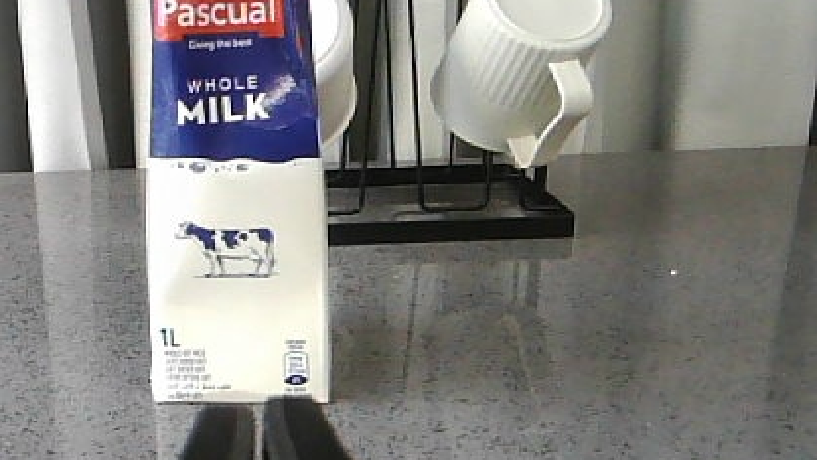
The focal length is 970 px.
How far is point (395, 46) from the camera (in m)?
0.729
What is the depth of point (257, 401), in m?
0.404
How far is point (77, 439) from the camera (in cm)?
38.9
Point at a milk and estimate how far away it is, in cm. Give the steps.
Position in the image: (237, 153)
Edges: (150, 155), (320, 150)
Size in pixels = √((320 − 150)² + (155 − 150)²) = 170 px
Real size ≈ 6.5 cm
Depth = focal length × real size ÷ size in pixels = 970 × 6.5 ÷ 170 = 37.1 cm
